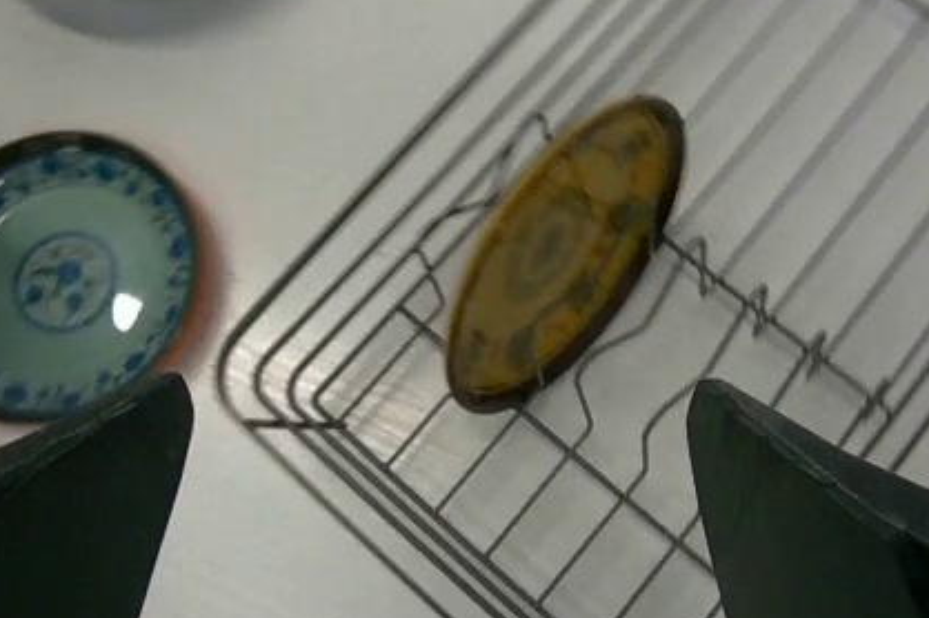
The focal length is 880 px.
> If you faced the camera, which of your ears, right or left, would be farther from the blue patterned plate at (52, 265)?
Left
> If you stood in front of the camera, facing it, which way, left or right, would you turn your head to look straight at the dish rack at (890, 21)?
Left
> Tapping the dish rack at (890, 21) on its right edge sends it which way, toward the centre or away from the centre of the image?
Toward the centre
